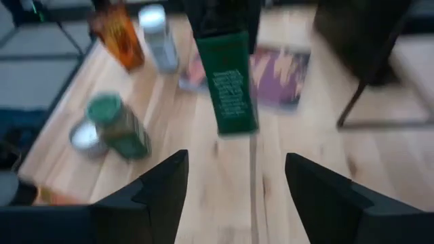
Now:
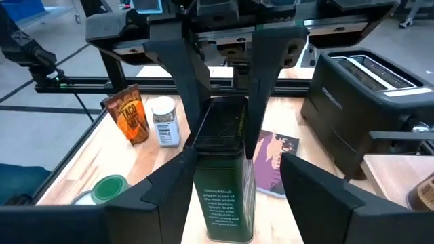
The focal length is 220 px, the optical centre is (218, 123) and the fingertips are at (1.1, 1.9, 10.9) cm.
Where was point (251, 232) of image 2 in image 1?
[256, 122]
